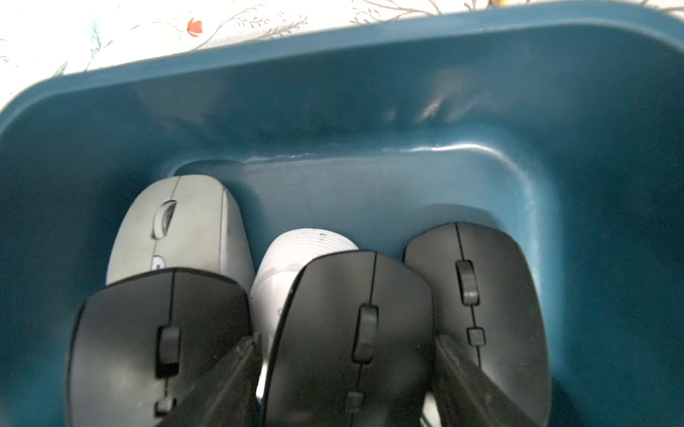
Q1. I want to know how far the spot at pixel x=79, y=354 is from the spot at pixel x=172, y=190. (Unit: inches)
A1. About 3 in

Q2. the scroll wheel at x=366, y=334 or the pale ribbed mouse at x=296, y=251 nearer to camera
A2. The scroll wheel

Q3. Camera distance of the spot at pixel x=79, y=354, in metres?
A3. About 0.08 m

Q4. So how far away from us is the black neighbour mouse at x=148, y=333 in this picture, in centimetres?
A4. About 8 cm

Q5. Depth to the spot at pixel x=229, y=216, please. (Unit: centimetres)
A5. About 12 cm

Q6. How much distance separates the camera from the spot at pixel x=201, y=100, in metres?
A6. About 0.09 m

